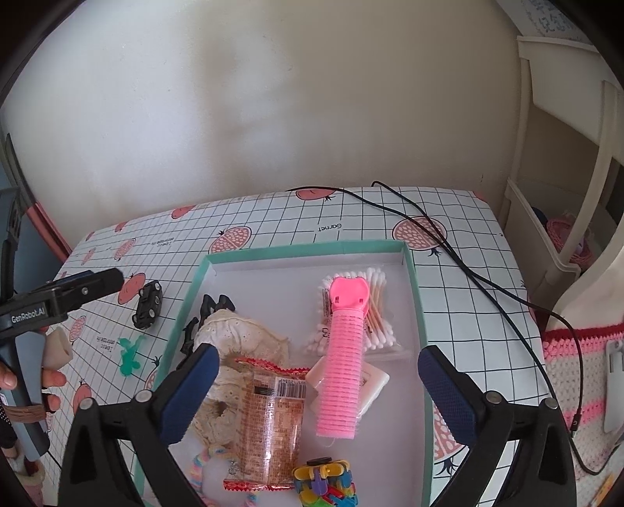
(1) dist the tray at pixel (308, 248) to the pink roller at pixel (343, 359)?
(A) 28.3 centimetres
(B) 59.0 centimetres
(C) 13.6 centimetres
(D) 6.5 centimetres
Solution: (C) 13.6 centimetres
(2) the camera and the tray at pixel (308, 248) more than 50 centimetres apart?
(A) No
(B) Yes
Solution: (A) No
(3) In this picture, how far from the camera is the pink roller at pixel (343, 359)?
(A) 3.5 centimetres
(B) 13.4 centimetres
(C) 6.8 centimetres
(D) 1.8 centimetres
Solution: (B) 13.4 centimetres
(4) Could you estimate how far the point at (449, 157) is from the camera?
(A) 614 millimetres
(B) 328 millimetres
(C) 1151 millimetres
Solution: (B) 328 millimetres
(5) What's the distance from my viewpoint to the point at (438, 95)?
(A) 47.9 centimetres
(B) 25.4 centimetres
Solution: (B) 25.4 centimetres
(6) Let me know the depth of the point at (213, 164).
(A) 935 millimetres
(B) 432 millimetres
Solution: (B) 432 millimetres
